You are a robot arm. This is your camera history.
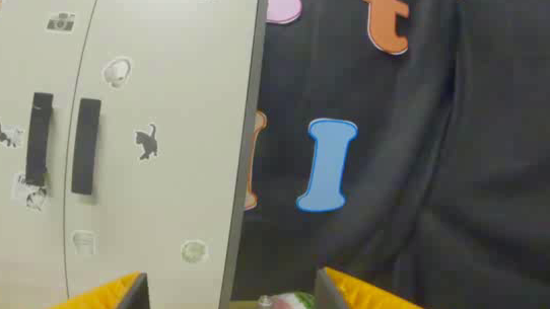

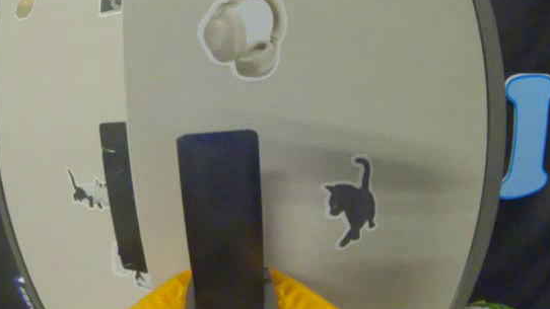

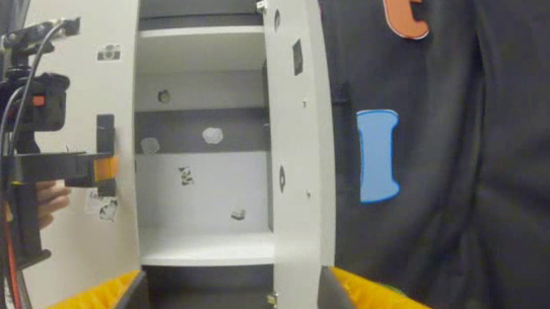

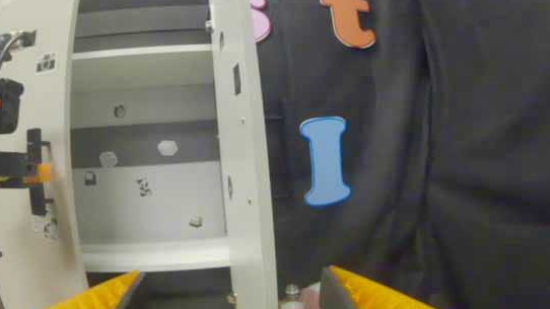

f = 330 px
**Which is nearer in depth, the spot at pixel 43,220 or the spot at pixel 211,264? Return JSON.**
{"value": "spot at pixel 43,220"}

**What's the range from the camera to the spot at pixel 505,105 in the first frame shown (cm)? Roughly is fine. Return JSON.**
{"value_cm": 74}

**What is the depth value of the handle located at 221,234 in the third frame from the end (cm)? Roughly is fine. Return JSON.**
{"value_cm": 12}

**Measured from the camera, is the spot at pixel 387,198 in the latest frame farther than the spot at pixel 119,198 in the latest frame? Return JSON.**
{"value": true}

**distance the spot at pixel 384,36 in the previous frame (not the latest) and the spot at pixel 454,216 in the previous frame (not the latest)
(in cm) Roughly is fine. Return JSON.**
{"value_cm": 64}

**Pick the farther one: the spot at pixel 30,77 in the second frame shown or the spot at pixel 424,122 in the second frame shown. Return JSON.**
{"value": "spot at pixel 30,77 in the second frame shown"}

